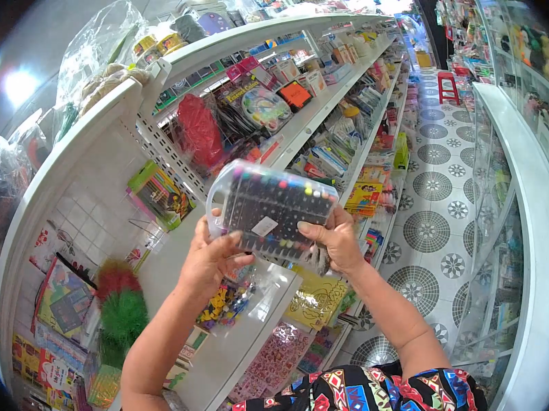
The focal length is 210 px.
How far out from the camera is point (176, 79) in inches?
21.60

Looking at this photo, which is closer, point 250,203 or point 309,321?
point 250,203

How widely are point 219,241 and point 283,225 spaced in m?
0.092

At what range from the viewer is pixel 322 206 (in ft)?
0.902

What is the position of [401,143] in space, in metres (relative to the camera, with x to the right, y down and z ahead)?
(1.133, -0.578, 1.597)

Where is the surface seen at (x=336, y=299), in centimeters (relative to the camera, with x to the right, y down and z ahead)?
(27.1, 41.2, 82.8)

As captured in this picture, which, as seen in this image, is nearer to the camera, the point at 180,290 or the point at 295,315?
the point at 180,290

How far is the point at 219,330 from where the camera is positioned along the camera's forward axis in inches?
25.04

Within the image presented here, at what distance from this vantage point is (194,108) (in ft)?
1.824

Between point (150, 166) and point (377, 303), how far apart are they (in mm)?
640

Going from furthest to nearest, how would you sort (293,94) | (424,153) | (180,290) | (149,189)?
(424,153) > (293,94) > (149,189) > (180,290)

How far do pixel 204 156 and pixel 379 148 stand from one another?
4.410 ft

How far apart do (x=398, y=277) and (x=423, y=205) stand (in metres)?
0.721

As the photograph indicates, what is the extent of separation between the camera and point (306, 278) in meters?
0.990

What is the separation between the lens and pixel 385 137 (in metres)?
1.464

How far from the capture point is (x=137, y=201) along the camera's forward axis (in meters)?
0.558

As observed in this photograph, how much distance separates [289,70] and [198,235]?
2.894 ft

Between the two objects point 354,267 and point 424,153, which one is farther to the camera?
point 424,153

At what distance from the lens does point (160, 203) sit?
553mm

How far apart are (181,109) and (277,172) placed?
46.8 centimetres

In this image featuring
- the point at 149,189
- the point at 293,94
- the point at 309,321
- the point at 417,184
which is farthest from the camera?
the point at 417,184

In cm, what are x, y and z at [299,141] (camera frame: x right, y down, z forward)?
(6.9, -18.4, 58.2)

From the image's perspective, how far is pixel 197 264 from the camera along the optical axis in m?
0.246
